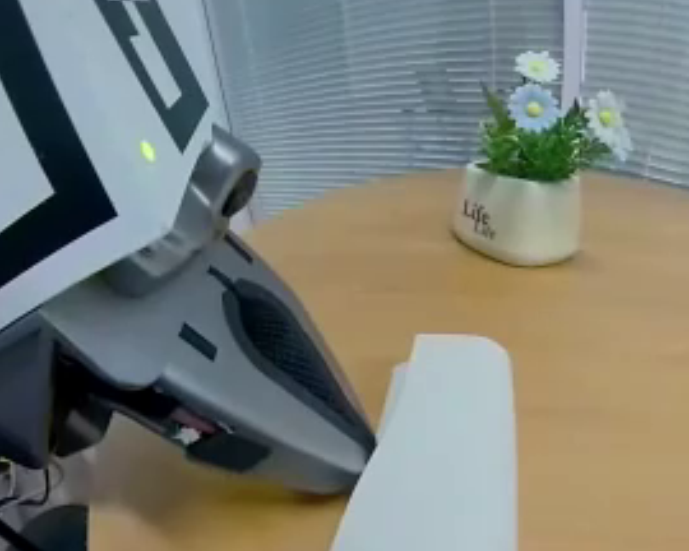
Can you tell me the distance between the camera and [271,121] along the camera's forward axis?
1351mm

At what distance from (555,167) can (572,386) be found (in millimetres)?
199

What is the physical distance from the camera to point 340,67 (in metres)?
1.110

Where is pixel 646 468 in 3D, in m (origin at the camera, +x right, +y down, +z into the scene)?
(0.159, 0.089, 0.154)

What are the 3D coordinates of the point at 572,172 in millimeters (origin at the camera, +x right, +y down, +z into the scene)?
(201, -100, 329)

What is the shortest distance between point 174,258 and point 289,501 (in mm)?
122

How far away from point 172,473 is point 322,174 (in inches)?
48.24

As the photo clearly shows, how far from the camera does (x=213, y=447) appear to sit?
11.8 cm

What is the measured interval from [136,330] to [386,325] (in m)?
0.208

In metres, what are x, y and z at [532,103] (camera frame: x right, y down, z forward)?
(0.136, -0.132, 0.275)

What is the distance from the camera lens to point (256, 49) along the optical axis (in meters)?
1.258

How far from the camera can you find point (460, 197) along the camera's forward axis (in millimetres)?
413

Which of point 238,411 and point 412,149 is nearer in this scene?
point 238,411

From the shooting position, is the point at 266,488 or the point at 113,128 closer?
the point at 113,128

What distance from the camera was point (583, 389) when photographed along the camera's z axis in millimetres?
210

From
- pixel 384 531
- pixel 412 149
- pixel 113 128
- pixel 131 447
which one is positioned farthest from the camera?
pixel 412 149

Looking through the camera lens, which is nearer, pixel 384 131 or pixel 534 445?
pixel 534 445

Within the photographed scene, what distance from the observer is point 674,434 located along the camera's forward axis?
16.9 centimetres

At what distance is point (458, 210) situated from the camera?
418 millimetres

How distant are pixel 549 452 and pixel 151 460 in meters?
0.220

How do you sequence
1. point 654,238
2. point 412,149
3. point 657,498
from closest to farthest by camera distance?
point 657,498, point 654,238, point 412,149

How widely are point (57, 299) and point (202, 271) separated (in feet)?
0.176

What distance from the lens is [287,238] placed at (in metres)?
0.485
